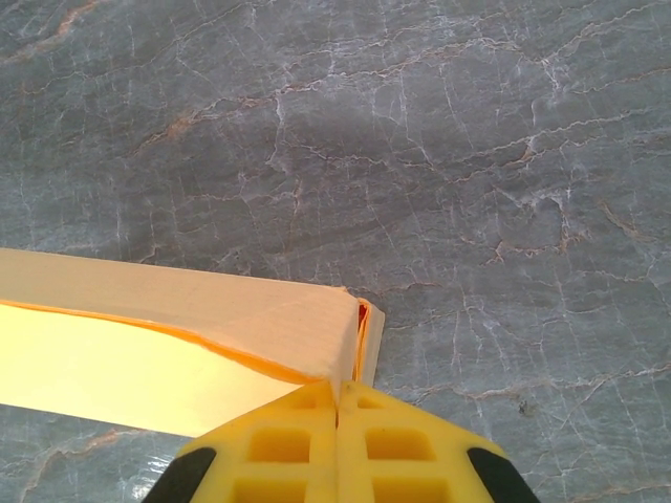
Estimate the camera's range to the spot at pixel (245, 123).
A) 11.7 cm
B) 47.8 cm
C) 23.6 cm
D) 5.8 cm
C
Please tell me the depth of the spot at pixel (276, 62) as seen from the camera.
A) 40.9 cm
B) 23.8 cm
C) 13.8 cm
B
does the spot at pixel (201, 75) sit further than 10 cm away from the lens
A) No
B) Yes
B
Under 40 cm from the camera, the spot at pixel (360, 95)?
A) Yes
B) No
A
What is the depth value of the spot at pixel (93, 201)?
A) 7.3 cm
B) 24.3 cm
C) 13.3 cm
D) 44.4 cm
B
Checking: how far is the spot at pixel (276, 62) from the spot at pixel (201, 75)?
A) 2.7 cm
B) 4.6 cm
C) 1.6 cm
B
